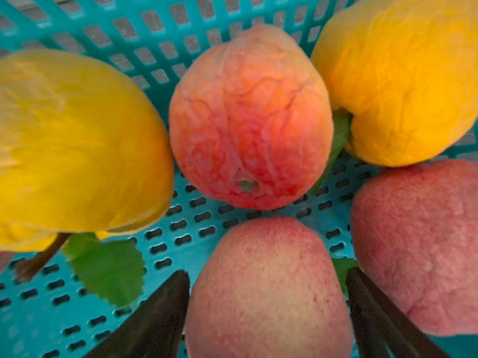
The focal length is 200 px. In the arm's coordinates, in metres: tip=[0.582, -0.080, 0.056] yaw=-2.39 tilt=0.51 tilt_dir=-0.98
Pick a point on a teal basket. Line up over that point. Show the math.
Teal basket: at (44, 319)
Where the gripper would land: (267, 287)
Gap right in the image ≈ -0.128 m
Gap up in the image ≈ -0.031 m
Image right, in the arm's axes = (cos(yaw), sin(yaw)) = (cos(-2.39), sin(-2.39)) = (-0.731, -0.683)
Image up, in the arm's axes = (-sin(yaw), cos(yaw)) = (0.683, -0.731)
Move = gap right × image right + gap up × image up = -0.128 × (-0.731, -0.683) + (-0.031) × (0.683, -0.731) = (0.072, 0.110) m
Target = tip + move = (0.582, -0.080) + (0.072, 0.110) = (0.654, 0.030) m
Distance to move = √(0.072² + 0.110²) = 0.131 m
Lined up before moving (within 0.02 m)? 0.131 ≥ 0.02, so no
